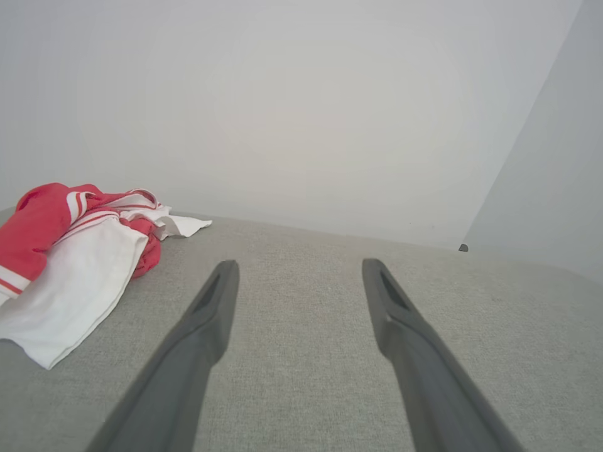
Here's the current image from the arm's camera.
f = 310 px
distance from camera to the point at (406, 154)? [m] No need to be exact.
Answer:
Around 0.67 metres
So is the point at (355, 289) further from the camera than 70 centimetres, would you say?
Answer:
No
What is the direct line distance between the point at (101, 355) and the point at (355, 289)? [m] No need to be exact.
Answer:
Around 0.24 metres
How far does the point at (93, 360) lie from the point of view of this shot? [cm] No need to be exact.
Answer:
Around 24 centimetres
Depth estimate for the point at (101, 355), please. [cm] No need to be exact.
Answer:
Around 24 centimetres
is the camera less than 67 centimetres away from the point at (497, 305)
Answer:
Yes
